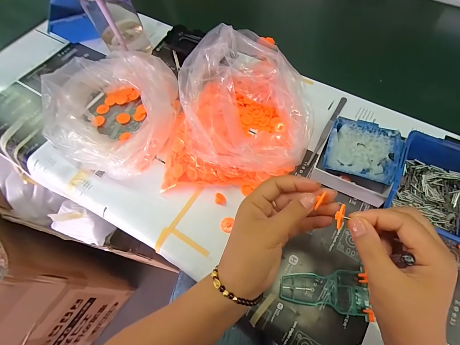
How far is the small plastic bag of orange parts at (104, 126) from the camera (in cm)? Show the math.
Opposite edges: (42, 113), (176, 113)
True size ≈ 22.2 cm
Size in pixels = 176 - 42 = 134 px
Focal length ≈ 260 px
Distance from the camera = focal length * true size / size in pixels = 260 * 22.2 / 134 = 43.1 cm
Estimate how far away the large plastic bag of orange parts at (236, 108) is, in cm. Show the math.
Opposite edges: (244, 30), (244, 194)
True size ≈ 25.7 cm
Size in pixels = 194 - 30 = 164 px
Distance from the camera = focal length * true size / size in pixels = 260 * 25.7 / 164 = 40.7 cm
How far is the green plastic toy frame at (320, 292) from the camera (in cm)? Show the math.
Opposite edges: (281, 276), (369, 298)
True size ≈ 11.5 cm
Size in pixels = sqrt((369 - 281)^2 + (298 - 276)^2) = 91 px
Distance from the camera = focal length * true size / size in pixels = 260 * 11.5 / 91 = 32.9 cm
